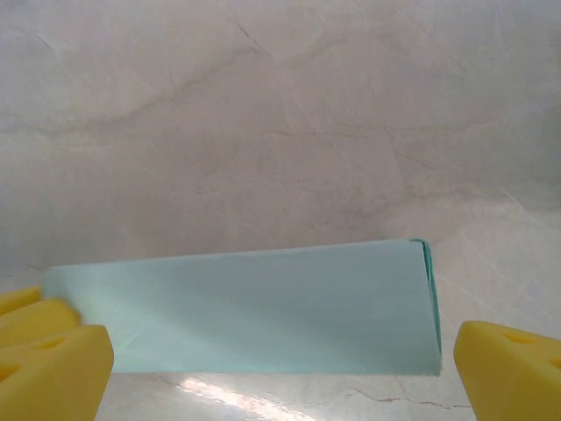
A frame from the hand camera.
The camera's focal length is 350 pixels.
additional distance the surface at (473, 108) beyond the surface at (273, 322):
9 cm
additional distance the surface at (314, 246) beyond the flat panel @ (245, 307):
10 cm
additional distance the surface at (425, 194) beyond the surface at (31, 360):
13 cm
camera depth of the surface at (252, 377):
22 cm
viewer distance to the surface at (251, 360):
11 cm
